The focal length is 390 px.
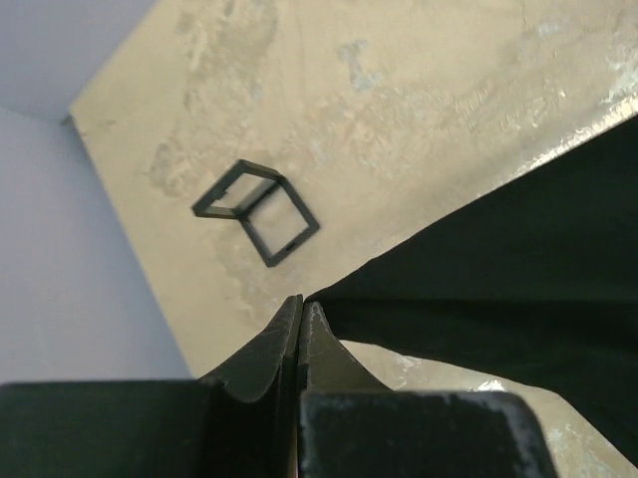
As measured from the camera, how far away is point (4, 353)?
339 mm

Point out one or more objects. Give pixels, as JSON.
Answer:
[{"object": "cloth", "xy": [518, 269]}]

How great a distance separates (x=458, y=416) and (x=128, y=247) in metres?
0.539

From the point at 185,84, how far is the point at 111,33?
0.451ft

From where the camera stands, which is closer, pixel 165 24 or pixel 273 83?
pixel 273 83

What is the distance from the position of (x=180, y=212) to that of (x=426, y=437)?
1.537 ft

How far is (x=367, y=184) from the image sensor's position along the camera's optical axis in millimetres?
370

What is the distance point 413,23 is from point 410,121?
0.304 ft

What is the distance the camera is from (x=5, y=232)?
405 mm

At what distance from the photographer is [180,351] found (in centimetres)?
45.4

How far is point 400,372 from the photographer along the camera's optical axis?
35.2 centimetres

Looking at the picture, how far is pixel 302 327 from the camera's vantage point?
112mm

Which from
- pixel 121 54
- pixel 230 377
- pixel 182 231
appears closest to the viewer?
pixel 230 377

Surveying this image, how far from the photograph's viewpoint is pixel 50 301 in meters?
0.398

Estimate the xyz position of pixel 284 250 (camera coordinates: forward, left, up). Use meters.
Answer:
(0.394, 0.041, -0.008)

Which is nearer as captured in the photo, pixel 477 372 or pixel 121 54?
pixel 477 372

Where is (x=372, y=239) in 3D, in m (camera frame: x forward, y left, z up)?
(0.367, -0.044, 0.003)

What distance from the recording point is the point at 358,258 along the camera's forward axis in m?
0.372
